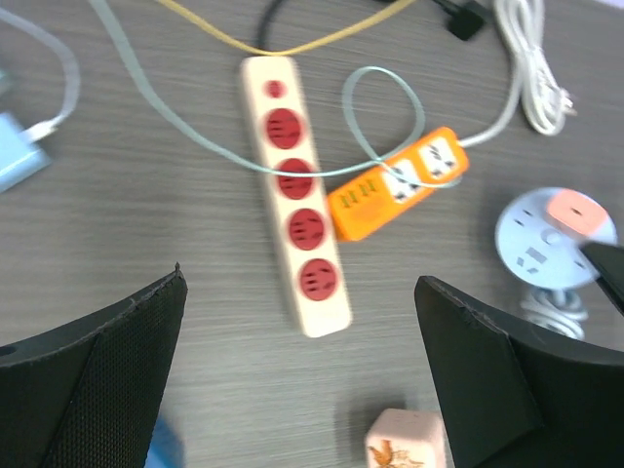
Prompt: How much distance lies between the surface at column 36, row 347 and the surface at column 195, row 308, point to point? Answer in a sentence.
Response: The distance separating the surface at column 36, row 347 and the surface at column 195, row 308 is roughly 253 mm.

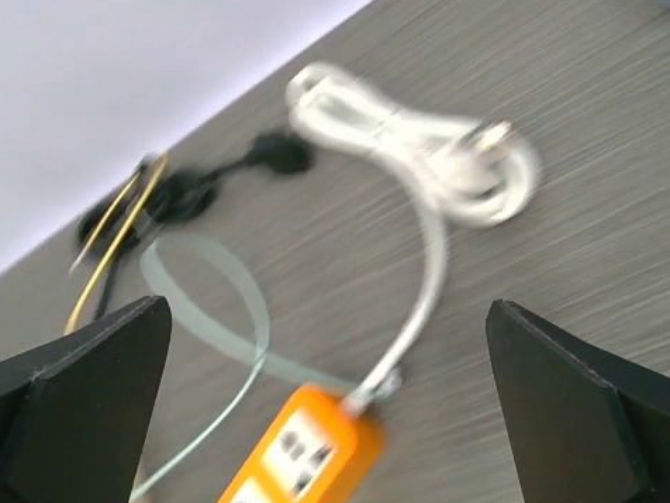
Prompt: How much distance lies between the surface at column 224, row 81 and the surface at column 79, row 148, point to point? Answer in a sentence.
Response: The distance separating the surface at column 224, row 81 and the surface at column 79, row 148 is roughly 148 mm.

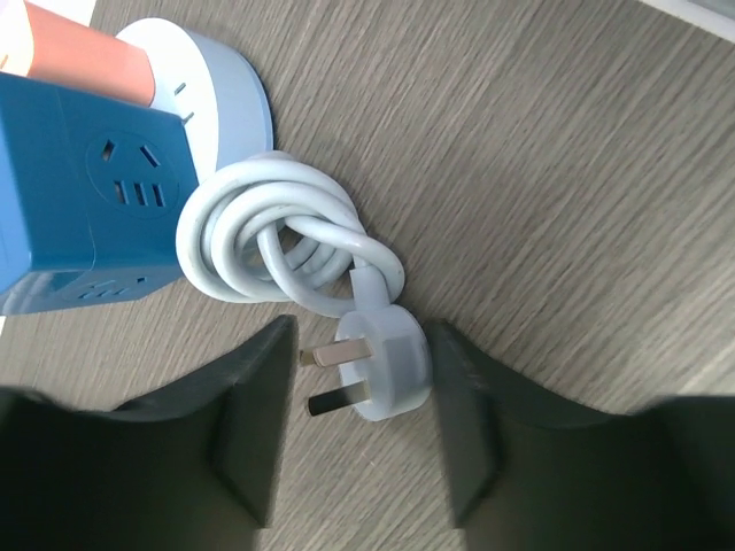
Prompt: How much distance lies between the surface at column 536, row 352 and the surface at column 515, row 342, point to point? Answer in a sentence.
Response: The distance separating the surface at column 536, row 352 and the surface at column 515, row 342 is roughly 7 mm.

